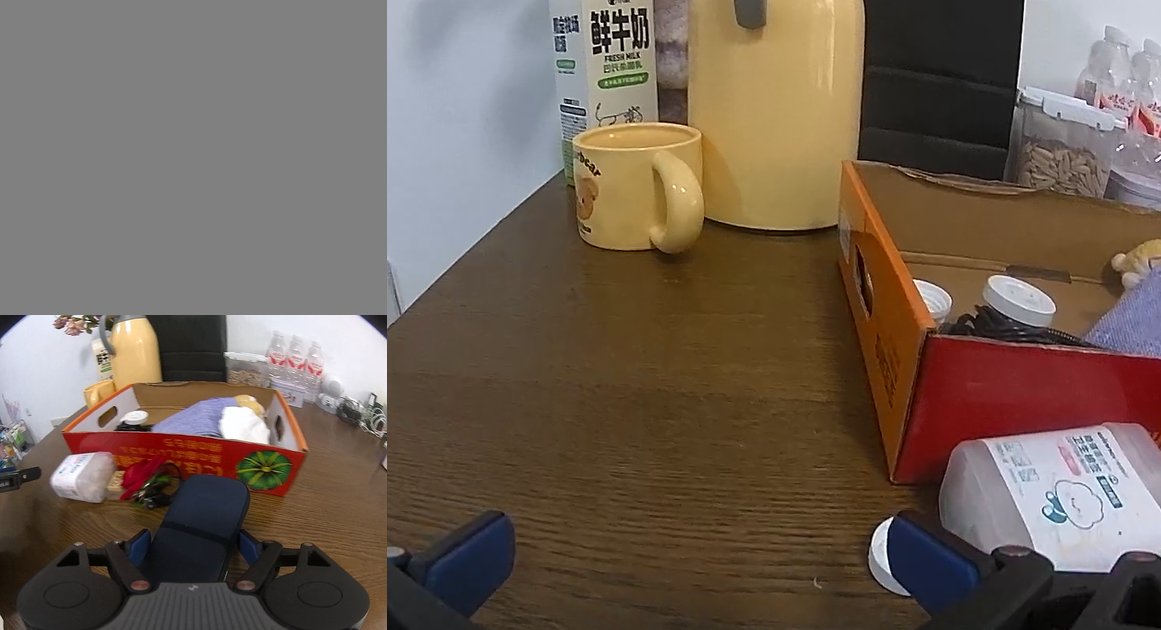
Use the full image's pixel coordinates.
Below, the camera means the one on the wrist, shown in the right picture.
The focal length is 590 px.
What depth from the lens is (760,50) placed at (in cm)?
38.6

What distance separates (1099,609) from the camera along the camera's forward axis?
0.233ft

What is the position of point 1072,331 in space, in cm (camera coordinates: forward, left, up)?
(35.7, -20.1, -0.6)

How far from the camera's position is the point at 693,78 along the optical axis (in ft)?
1.40

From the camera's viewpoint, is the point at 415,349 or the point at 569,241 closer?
the point at 415,349

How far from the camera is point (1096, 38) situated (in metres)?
0.58

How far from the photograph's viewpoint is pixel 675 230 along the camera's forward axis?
36.6 cm

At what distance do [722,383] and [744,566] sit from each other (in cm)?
10.7

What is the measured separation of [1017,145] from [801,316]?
37.7 centimetres

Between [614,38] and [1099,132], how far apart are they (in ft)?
1.54

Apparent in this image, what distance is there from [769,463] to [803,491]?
20 mm

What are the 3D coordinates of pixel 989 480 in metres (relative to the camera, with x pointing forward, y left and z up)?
(0.175, -0.071, -0.052)

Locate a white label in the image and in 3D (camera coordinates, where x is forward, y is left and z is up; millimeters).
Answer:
(1071, 498), at (165, -98, -56)

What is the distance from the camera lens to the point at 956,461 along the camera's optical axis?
0.19 meters

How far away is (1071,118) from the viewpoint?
0.50 meters

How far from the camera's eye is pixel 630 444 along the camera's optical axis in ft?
0.78

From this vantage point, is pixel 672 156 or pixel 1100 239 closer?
pixel 672 156

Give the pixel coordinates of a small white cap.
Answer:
(882, 556)

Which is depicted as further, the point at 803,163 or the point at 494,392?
the point at 803,163
